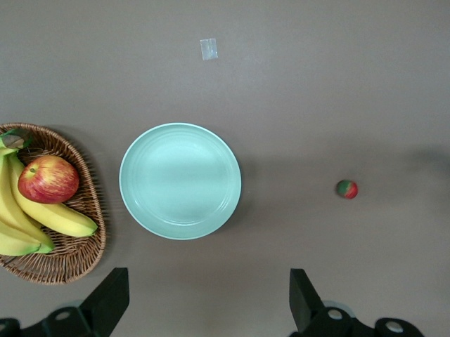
The horizontal direction the pale mint plate at (180, 173) must move in the image to reach the wicker basket at (74, 256) is left.
In image terms, the vertical direction the wicker basket at (74, 256) must move to reach the pale mint plate at (180, 173) is up.
